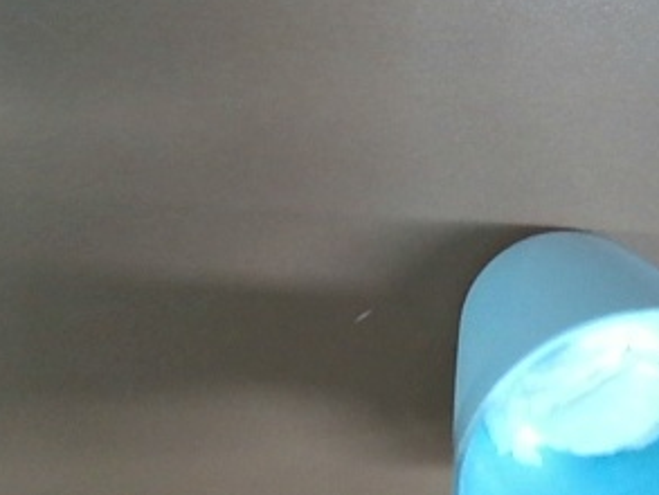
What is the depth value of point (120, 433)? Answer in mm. Approximately 261 mm.
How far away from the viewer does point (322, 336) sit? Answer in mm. Approximately 248 mm.
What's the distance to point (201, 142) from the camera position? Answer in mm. Approximately 231 mm.
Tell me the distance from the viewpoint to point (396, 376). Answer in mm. Approximately 251 mm.
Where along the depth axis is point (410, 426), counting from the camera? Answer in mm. Approximately 256 mm.
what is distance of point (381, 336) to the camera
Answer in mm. Approximately 247 mm.
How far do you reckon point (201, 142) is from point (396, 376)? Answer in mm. Approximately 86 mm.
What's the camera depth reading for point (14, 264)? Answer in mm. Approximately 245 mm.
